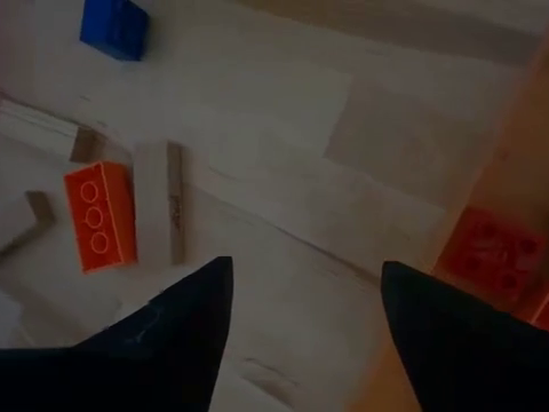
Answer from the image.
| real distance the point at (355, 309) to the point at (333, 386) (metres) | 0.046 |
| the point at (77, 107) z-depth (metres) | 0.259 |
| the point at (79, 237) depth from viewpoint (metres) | 0.230 |
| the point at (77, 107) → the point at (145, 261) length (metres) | 0.123 |
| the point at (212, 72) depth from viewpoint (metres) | 0.227 |
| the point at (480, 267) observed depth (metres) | 0.162 |
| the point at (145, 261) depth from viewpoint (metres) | 0.226 |
